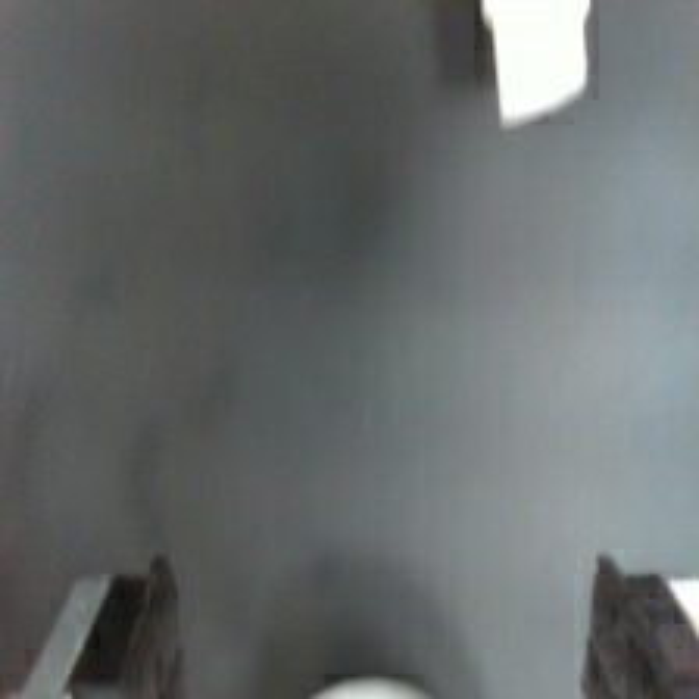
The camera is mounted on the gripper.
For this image, is the point at 60,85 less than 10in away from the camera? (Y/N)
Answer:
Y
From where the camera is, is the point at 494,547 the more distant one compared to the point at 141,35? (Y/N)
Answer:
Y
Is the camera more than 3in away from the point at 241,67? (Y/N)
Answer:
Y
Estimate depth: the point at 335,354.
Answer:
6.2in
How far away does the point at 244,513 sit from the point where this was shot?
Answer:
6.5in
Less than 3in from the camera: is that where the point at 647,507 is? (Y/N)
Answer:
N
Between the point at 494,547 and the point at 241,67, how far is it?
Answer:
4.7in
